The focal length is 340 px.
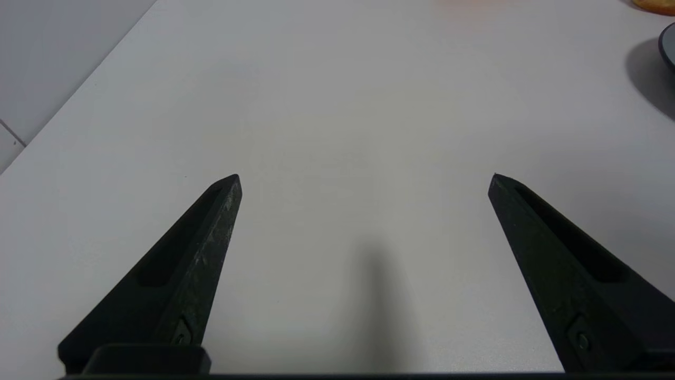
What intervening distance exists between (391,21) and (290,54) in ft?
0.49

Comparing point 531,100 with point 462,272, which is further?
point 531,100

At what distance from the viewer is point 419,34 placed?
43.0 cm

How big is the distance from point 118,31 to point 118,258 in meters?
0.35

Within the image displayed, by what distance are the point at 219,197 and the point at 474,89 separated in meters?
0.31

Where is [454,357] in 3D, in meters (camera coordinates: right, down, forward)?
(0.069, 0.097, 0.193)

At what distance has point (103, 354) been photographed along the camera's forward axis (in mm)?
67

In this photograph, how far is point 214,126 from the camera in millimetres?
331

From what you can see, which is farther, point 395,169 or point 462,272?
point 395,169

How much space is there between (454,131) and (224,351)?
0.26 m

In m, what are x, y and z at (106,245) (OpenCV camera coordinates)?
(-0.169, 0.043, 0.251)

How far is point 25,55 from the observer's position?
0.33 m

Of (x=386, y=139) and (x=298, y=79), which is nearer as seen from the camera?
(x=386, y=139)

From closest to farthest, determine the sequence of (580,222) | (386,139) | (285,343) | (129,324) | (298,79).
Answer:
(129,324) < (285,343) < (580,222) < (386,139) < (298,79)

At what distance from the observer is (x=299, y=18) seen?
0.47 meters

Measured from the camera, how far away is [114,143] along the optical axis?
12.63 inches

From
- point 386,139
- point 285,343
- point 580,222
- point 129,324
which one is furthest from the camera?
point 386,139

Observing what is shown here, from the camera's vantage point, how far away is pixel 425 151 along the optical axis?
299mm

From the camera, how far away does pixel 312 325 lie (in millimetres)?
208

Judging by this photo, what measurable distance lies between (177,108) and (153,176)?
9.2cm

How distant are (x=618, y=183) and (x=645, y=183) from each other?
0.066 feet

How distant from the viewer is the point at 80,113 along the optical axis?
1.153 ft

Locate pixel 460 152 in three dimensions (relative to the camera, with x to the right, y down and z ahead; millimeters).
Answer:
(110, -30, 296)
